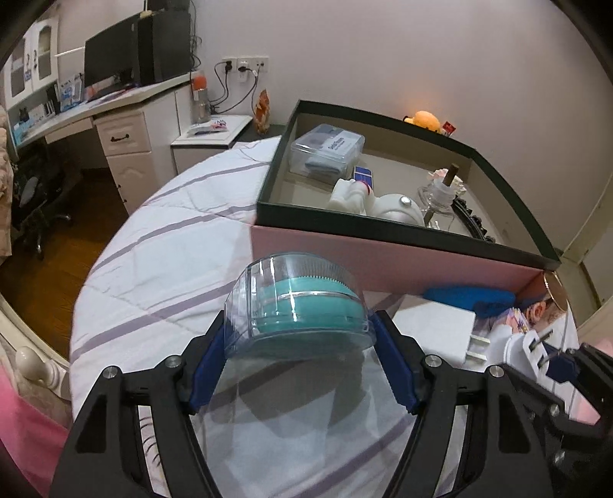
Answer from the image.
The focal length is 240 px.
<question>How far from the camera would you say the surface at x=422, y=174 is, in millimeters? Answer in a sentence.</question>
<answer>Seen from the camera, the surface at x=422, y=174 lies at a depth of 278mm.</answer>
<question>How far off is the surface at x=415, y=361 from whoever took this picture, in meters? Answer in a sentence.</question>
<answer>Looking through the camera, the surface at x=415, y=361 is about 0.073m away.</answer>
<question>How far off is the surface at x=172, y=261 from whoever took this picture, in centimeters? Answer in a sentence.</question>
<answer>The z-distance from the camera to the surface at x=172, y=261 is 14.8cm.</answer>
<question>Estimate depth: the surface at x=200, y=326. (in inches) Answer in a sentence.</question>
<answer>The distance between the lens and the surface at x=200, y=326 is 4.8in.</answer>
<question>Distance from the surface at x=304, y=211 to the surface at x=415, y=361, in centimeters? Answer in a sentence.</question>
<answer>In the real scene, the surface at x=415, y=361 and the surface at x=304, y=211 are separated by 8.2cm, point to point.</answer>
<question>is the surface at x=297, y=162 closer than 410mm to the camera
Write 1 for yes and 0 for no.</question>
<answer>1</answer>
